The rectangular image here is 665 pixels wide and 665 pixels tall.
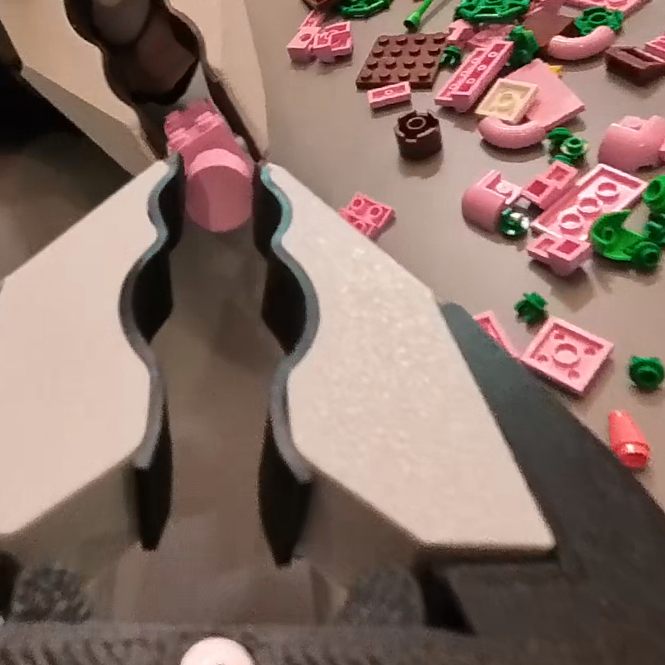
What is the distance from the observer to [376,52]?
0.907 ft

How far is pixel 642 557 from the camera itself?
0.072 metres

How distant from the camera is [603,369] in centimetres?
18.6

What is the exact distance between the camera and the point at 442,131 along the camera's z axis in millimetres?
248

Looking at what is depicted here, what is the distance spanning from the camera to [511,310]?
0.201m

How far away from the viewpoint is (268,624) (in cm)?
17.2
